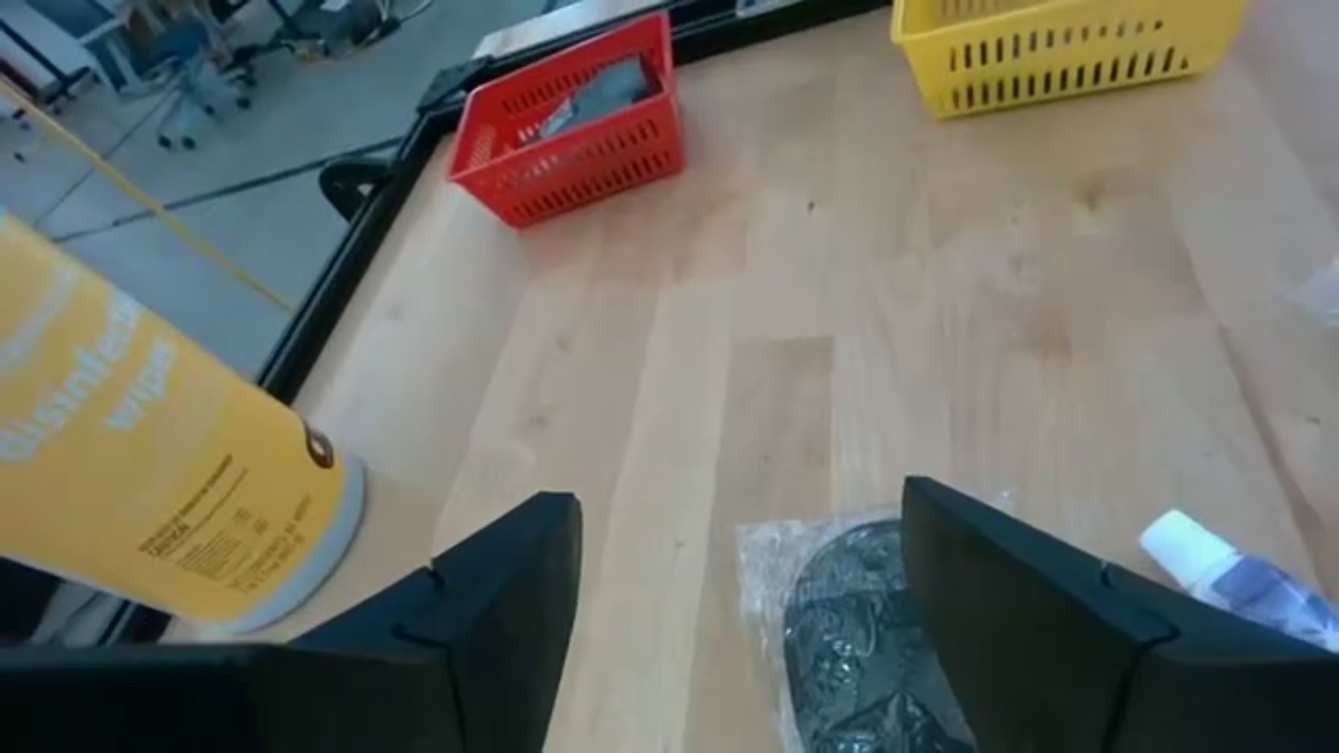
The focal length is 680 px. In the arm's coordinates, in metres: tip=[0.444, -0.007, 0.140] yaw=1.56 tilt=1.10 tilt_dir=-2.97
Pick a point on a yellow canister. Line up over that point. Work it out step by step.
Yellow canister: at (145, 482)
Where the gripper would land: (860, 730)
Gap right in the image ~ -0.245 m
Gap up in the image ~ 0.085 m
Image right, in the arm's axes = (cos(yaw), sin(yaw)) = (cos(1.56), sin(1.56)) = (0.011, 1.000)
Image up, in the arm's axes = (-sin(yaw), cos(yaw)) = (-1.000, 0.011)
Move = gap right * image right + gap up * image up = -0.245 * (0.011, 1.000) + 0.085 * (-1.000, 0.011) = (-0.088, -0.244) m
Target = tip + move = (0.444, -0.007) + (-0.088, -0.244) = (0.356, -0.251) m
Distance to move = sqrt((-0.088)**2 + (-0.244)**2) = 0.259 m
Lined up to begin with (within 0.02 m)? 0.259 >= 0.02, so no
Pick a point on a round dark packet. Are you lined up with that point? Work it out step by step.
Round dark packet: at (869, 641)
Where the gripper would land: (860, 730)
Gap right in the image ~ 0.008 m
Gap up in the image ~ 0.026 m
Image right, in the arm's axes = (cos(yaw), sin(yaw)) = (cos(1.56), sin(1.56)) = (0.011, 1.000)
Image up, in the arm's axes = (-sin(yaw), cos(yaw)) = (-1.000, 0.011)
Move = gap right * image right + gap up * image up = 0.008 * (0.011, 1.000) + 0.026 * (-1.000, 0.011) = (-0.026, 0.008) m
Target = tip + move = (0.444, -0.007) + (-0.026, 0.008) = (0.418, 0.001) m
Distance to move = sqrt((-0.026)**2 + 0.008**2) = 0.027 m
Lined up (within 0.02 m)? 0.027 >= 0.02, so no
